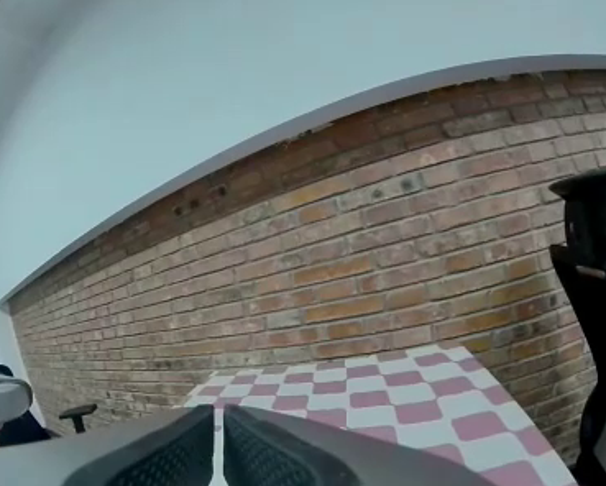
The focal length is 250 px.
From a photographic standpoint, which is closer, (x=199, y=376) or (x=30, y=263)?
(x=199, y=376)

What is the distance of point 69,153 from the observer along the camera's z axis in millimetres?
803

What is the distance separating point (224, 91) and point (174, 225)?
0.49m

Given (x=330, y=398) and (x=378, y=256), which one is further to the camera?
(x=378, y=256)

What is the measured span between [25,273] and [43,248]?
36.6 centimetres

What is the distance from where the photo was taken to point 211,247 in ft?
2.67

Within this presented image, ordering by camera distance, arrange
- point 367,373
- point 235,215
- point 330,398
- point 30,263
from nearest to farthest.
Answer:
1. point 330,398
2. point 367,373
3. point 235,215
4. point 30,263

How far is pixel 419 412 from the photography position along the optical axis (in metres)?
0.41

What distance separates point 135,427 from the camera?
0.06 meters

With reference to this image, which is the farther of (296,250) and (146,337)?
(146,337)

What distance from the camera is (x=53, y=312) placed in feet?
3.30

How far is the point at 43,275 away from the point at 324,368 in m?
1.77

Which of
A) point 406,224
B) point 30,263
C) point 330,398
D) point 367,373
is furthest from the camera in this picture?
point 30,263

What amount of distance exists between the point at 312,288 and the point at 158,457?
712mm

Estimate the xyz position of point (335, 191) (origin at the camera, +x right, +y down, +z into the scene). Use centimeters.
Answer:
(9.7, -14.9, 75.0)

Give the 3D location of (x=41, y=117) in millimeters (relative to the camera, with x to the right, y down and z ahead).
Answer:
(-1404, -834, 867)

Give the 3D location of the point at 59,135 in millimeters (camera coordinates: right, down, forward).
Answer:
(-1141, -614, 823)

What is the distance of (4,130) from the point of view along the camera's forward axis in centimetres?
99.6

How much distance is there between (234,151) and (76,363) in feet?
5.04

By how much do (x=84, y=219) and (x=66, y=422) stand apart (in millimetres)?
1757

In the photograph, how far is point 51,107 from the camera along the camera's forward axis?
0.85 metres

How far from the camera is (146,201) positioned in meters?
0.76

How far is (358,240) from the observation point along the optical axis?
73.7cm
